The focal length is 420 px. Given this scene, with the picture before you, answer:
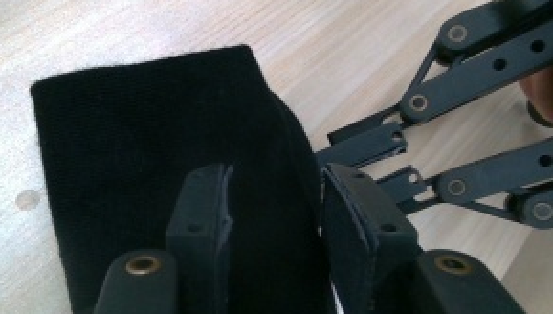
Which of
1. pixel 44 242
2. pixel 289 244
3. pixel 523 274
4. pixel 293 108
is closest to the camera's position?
pixel 289 244

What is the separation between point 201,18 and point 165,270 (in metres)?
0.116

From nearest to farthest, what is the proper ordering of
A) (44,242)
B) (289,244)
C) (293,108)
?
(289,244) < (44,242) < (293,108)

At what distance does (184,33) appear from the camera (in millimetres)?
152

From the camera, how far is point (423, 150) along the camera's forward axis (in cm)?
19.2

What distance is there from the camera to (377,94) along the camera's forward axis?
0.187 m

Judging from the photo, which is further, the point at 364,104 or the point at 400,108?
the point at 364,104

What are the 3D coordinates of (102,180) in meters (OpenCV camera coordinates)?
(-0.043, 0.006, 0.098)

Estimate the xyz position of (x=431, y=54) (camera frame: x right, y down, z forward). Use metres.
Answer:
(0.048, -0.032, 0.135)

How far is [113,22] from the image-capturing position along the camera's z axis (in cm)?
14.1

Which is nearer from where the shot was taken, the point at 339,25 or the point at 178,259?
the point at 178,259

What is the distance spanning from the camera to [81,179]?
98 millimetres

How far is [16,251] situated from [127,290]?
76 millimetres

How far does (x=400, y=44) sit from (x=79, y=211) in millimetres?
159

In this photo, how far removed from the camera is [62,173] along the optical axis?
0.330 feet

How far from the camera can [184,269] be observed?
0.228ft

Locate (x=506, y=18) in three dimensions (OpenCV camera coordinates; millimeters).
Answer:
(65, -40, 127)

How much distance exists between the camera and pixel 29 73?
0.125 metres

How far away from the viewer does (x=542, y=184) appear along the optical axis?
12.6cm

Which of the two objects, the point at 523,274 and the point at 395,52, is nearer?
the point at 395,52

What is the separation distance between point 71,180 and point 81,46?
0.187 feet

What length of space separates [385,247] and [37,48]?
12.1 cm
